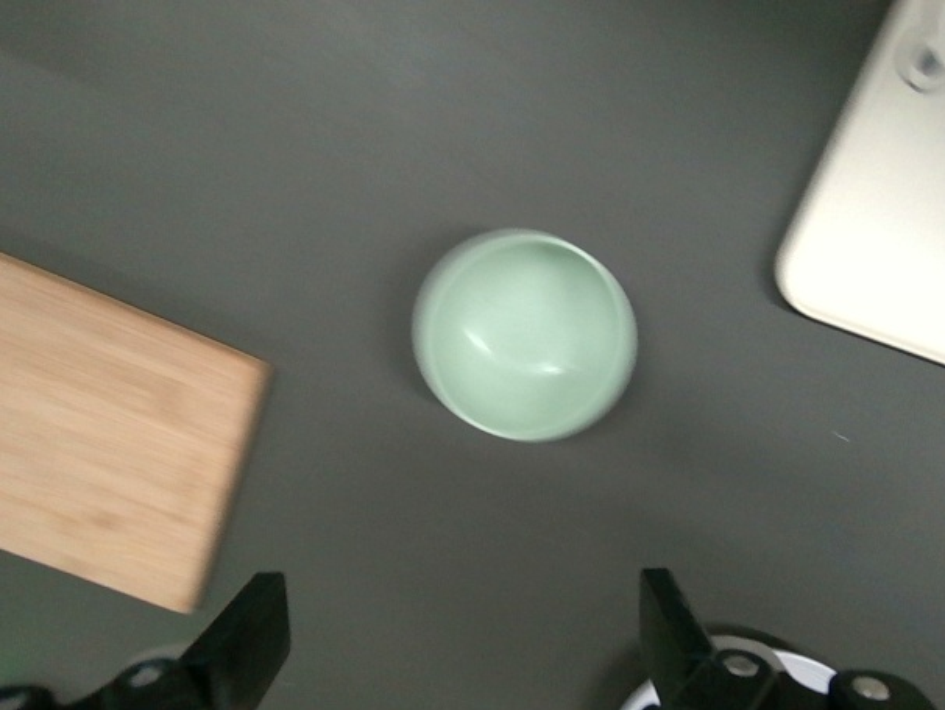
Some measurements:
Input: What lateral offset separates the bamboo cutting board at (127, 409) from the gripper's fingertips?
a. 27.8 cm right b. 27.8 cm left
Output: b
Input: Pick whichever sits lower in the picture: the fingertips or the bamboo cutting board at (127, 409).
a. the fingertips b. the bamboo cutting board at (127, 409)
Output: a
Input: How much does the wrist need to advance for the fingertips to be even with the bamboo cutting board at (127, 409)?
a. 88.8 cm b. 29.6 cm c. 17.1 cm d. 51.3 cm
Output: b
